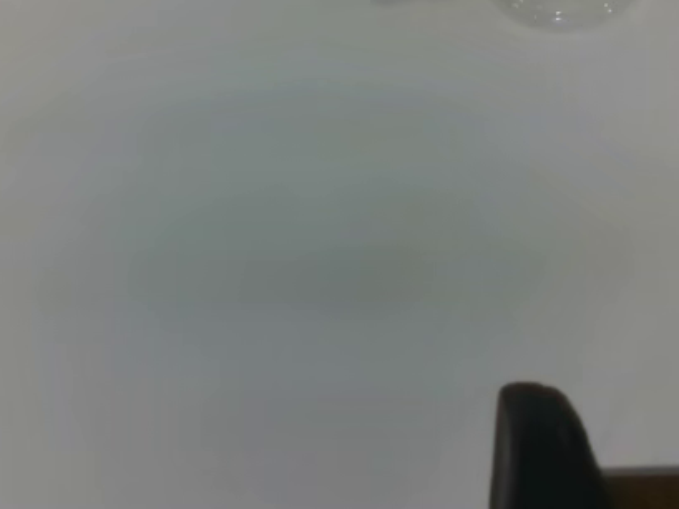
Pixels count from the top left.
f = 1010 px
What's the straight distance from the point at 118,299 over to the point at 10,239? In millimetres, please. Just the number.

65

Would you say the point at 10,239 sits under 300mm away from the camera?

No.

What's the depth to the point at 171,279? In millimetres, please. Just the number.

496

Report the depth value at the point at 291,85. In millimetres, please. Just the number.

540

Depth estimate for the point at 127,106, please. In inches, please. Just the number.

21.1

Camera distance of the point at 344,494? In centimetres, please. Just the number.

45.4

